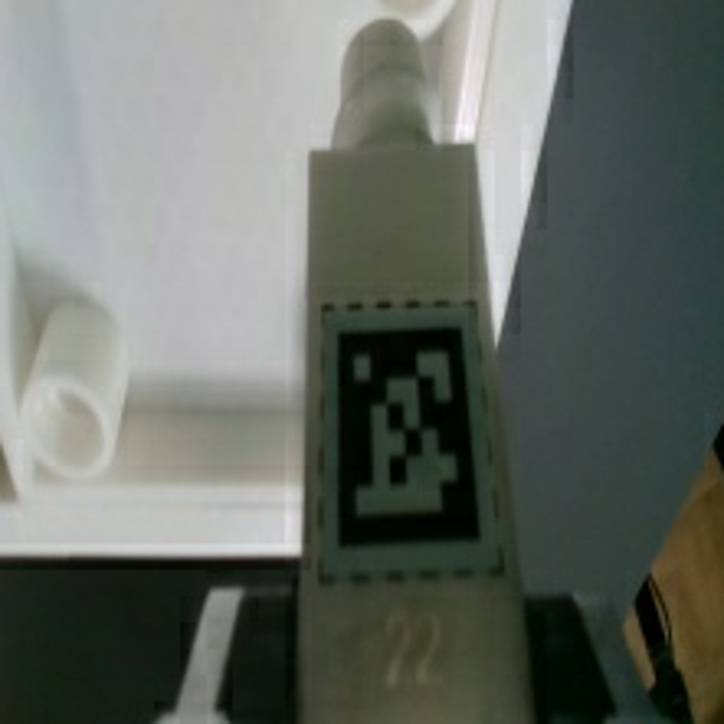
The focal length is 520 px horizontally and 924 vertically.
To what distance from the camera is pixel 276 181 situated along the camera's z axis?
0.626 feet

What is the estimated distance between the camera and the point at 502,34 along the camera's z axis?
0.492 feet

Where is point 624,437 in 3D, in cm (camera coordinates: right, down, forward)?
(13.7, 2.2, 26.9)

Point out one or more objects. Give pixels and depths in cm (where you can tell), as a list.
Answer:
- panel [162,158]: 18.3 cm
- leg [407,420]

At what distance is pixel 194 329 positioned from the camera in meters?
0.216

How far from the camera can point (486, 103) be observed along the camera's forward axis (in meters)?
0.160

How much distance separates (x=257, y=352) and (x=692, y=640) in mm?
2108

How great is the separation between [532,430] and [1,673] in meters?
0.316

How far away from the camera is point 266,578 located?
0.294 metres

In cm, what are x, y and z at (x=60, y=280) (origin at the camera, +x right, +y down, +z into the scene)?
(-11.5, -1.8, 20.0)

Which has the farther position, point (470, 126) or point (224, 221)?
point (224, 221)

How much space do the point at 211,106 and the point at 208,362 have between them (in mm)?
69

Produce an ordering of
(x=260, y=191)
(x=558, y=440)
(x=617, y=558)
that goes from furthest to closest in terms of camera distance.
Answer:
1. (x=617, y=558)
2. (x=558, y=440)
3. (x=260, y=191)

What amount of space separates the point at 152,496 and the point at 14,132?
91 mm

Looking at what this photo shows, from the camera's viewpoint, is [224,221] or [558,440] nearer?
[224,221]

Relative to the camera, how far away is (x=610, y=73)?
7.43 inches

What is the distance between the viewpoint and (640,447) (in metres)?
0.273

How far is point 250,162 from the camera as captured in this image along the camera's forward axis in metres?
0.187
